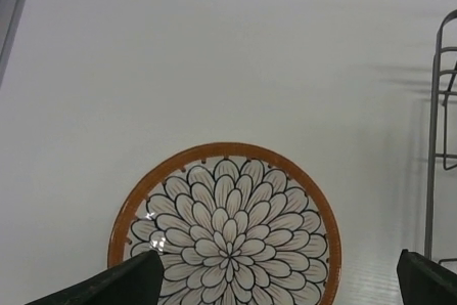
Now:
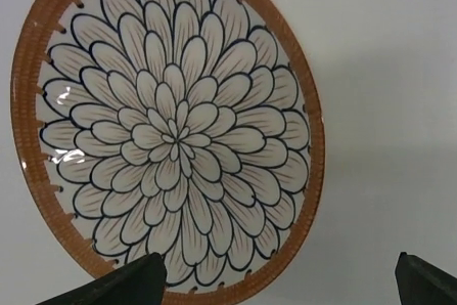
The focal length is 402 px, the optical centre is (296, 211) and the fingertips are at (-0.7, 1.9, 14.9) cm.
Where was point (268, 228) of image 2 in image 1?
out of view
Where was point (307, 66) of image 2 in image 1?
[338, 239]
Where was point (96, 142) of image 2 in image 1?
[164, 241]
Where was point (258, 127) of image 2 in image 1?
[288, 263]
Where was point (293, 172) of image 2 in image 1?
[308, 295]
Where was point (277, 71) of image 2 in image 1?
[314, 235]
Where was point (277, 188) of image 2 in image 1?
[292, 303]
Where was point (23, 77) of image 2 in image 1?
[143, 187]
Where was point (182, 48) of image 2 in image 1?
[253, 204]
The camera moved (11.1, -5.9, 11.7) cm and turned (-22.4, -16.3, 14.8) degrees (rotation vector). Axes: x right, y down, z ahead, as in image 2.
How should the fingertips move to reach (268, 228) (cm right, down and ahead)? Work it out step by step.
In image 1: out of view, so can't triangulate
Depth ≈ 23.2 cm
Right of the camera = (x - centre x) · depth / focal length = (268 - 296) · 23.2 / 402 = -1.6 cm
Down from the camera = (y - centre y) · depth / focal length = (228 - 211) · 23.2 / 402 = 1.0 cm
From the fingertips = (right, down, depth) - fingertips = (-1.6, 1.0, 23.2) - (-0.7, 1.9, 14.9) = (-0.9, -0.9, 8.3) cm
Between the fingers? no
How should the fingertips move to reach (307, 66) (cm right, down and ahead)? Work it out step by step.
In image 1: (338, 239)
Lens distortion: small
With the camera's turn undone = (338, 239) rotated by (22.4, 16.3, -14.8) degrees = (452, 43)
Disparity in x = 452 - 307 = 145 px
Pixels from centre = 452 - 296 = 156 px
Depth = (focal length · move right - pixels from centre · move ahead) / disparity = (402 · 11.1 - 156 · 11.7) / 145 = (4462.2 - 1825.2) / 145 = 2637 / 145 = 18.2 cm
Right of the camera = (x - centre x) · depth / focal length = (307 - 296) · 18.2 / 402 = 0.5 cm
Down from the camera = (y - centre y) · depth / focal length = (66 - 211) · 18.2 / 402 = -6.6 cm
From the fingertips = (right, down, depth) - fingertips = (0.5, -6.6, 18.2) - (-0.7, 1.9, 14.9) = (1.2, -8.5, 3.3) cm
Between the fingers? no
